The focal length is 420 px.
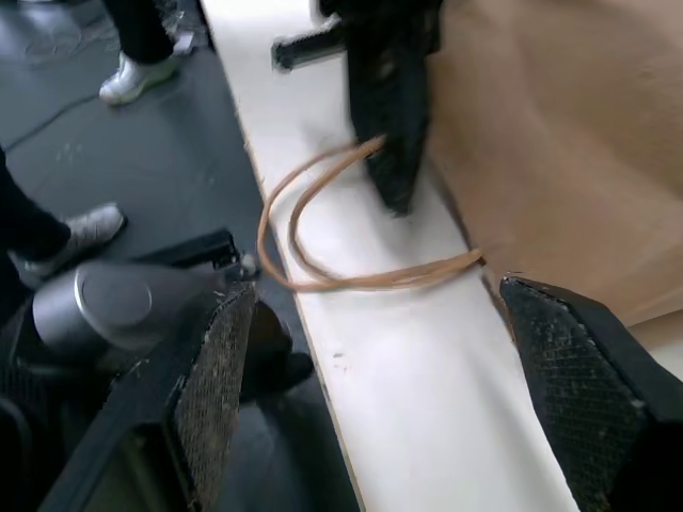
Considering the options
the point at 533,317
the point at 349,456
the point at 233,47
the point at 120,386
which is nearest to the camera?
the point at 120,386

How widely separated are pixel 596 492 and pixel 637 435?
16 mm

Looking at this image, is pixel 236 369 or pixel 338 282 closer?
pixel 236 369

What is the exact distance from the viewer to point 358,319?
19.4 cm

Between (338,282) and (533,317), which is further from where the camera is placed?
(338,282)

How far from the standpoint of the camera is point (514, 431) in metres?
0.165

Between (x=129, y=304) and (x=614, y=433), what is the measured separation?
0.333 m

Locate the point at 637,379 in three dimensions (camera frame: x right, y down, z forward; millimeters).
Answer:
(45, 18, 61)

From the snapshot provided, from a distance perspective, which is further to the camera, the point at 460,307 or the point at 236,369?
the point at 460,307

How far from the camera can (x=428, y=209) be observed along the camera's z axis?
0.220 m

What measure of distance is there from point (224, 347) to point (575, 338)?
0.211 feet

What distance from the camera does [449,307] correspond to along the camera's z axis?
0.636 ft

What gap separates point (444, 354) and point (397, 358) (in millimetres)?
20

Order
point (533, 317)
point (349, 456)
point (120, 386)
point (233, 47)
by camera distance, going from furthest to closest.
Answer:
point (233, 47)
point (349, 456)
point (533, 317)
point (120, 386)

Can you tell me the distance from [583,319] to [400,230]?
144 millimetres

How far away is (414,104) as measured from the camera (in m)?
0.175

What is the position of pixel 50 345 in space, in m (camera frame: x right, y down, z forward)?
(-0.210, 0.067, 0.307)

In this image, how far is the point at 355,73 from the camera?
0.194 metres

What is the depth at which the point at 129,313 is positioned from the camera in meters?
0.323

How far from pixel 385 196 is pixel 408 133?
3.6 cm

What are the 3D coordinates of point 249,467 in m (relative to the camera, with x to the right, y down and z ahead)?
(-0.175, 0.431, 0.844)

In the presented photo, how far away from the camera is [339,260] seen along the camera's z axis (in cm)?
20.9

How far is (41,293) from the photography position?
326mm
